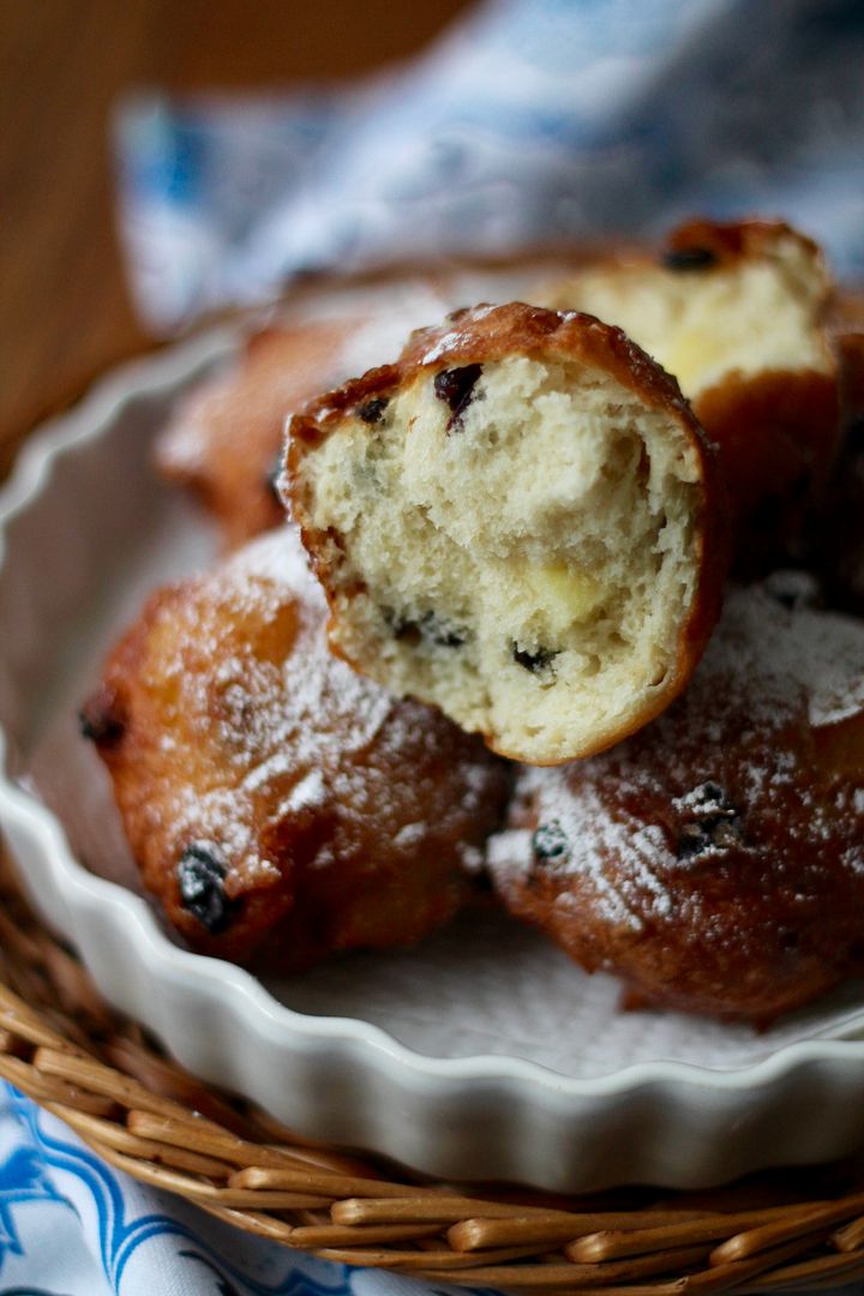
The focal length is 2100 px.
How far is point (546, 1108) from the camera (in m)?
0.280
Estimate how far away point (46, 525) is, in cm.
37.9
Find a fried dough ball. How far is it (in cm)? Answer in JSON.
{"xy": [515, 529], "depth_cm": 28.1}
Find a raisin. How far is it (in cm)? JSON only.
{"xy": [205, 888], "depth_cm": 30.1}
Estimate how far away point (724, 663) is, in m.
0.308
